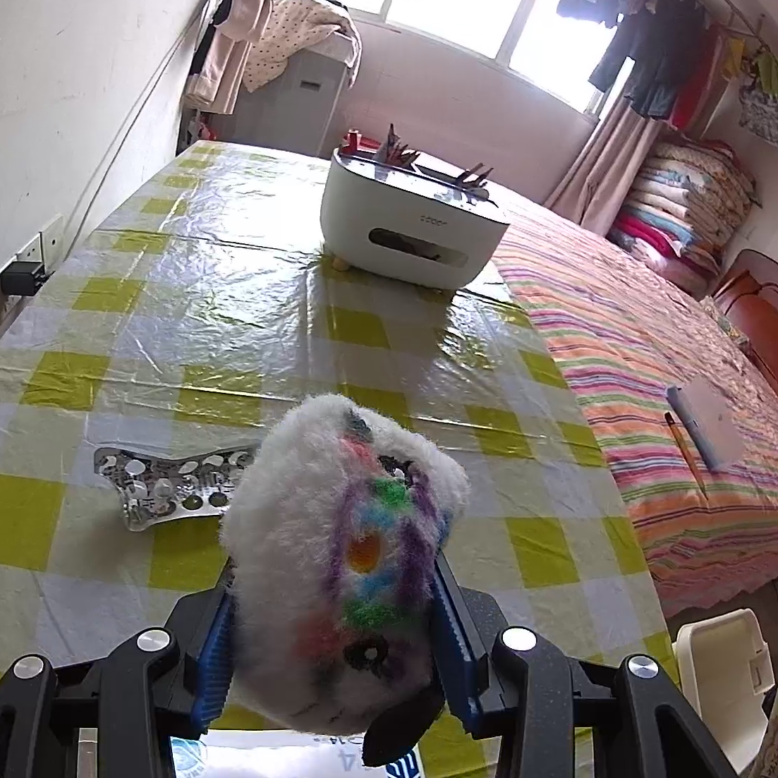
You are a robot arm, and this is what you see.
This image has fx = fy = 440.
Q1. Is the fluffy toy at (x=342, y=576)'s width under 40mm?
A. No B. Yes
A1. A.

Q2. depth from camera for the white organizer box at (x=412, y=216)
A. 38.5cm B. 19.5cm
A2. A.

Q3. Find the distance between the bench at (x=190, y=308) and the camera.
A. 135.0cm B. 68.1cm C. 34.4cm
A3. C.

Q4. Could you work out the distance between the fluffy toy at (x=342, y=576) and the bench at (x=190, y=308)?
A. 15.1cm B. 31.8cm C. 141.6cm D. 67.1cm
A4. B.

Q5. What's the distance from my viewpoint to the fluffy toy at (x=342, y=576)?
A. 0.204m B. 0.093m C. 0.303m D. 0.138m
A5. B.

